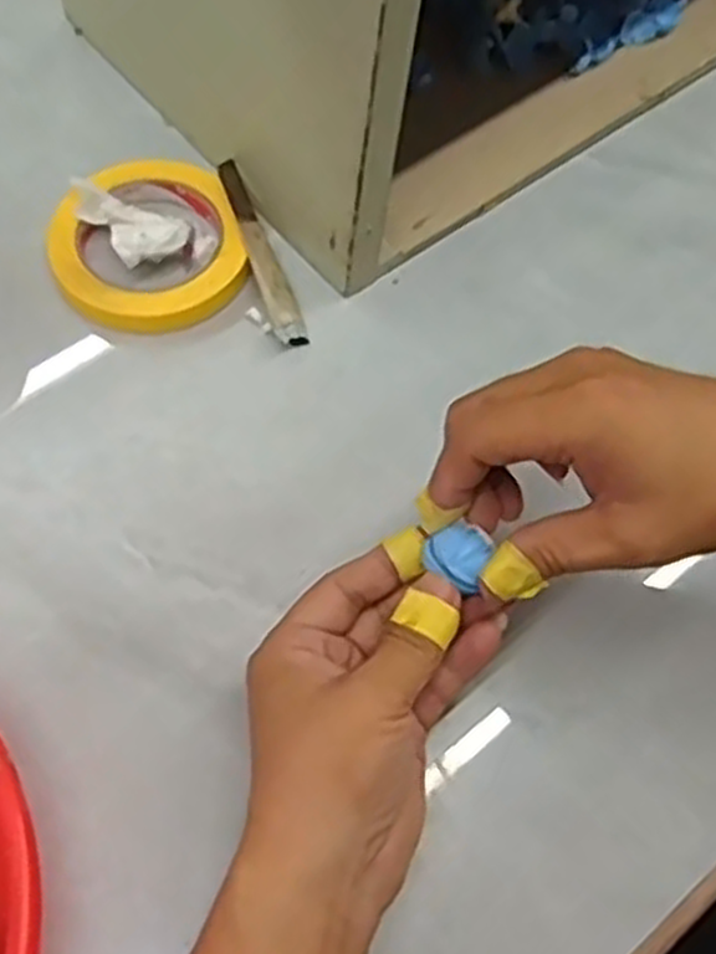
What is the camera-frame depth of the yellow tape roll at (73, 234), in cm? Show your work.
Opposite edges: (45, 248), (244, 248)
True size across the view ~ 10.9 cm
Size in the image = 244 - 45 = 199 px
Focal length ~ 970 px
Depth = focal length * true size / size in the image = 970 * 10.9 / 199 = 53.1 cm
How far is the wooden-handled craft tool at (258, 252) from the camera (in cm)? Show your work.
Opposite edges: (224, 161), (293, 346)
True size across the view ~ 10.7 cm
Size in the image = sqrt((293 - 224)**2 + (346 - 161)**2) = 197 px
Depth = focal length * true size / size in the image = 970 * 10.7 / 197 = 52.7 cm
